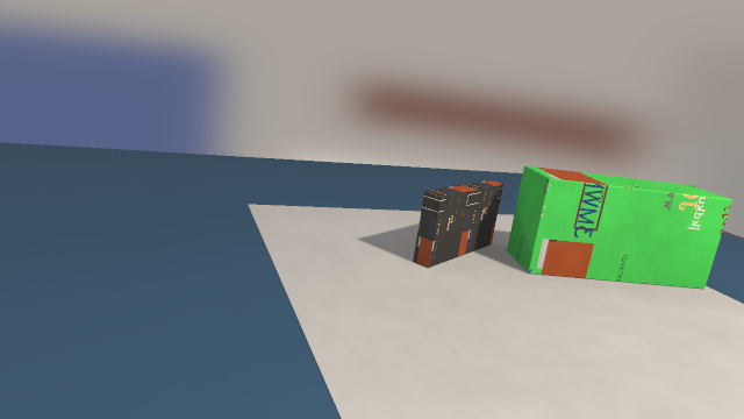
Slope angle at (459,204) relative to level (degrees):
90 deg
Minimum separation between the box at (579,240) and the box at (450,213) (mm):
18 millimetres
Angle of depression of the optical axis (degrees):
15 deg
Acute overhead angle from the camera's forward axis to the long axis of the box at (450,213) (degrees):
37 deg
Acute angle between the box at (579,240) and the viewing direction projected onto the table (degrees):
81 deg
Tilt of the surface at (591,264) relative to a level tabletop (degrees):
90 deg
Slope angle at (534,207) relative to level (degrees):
90 deg
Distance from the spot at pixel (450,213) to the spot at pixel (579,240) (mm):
115 millimetres
